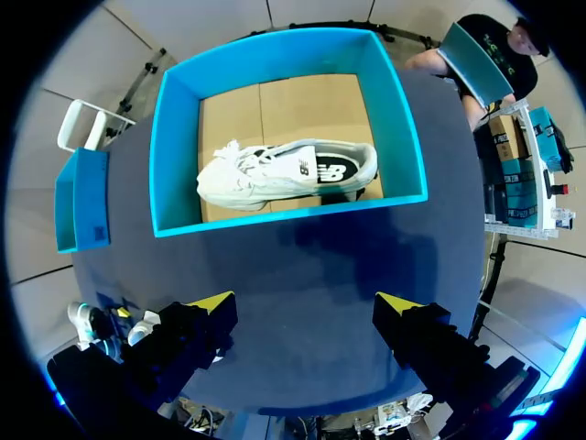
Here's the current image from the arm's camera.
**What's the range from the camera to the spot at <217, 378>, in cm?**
38.8

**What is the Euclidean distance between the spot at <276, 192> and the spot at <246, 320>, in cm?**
28.7

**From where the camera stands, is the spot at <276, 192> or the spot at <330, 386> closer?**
spot at <276, 192>

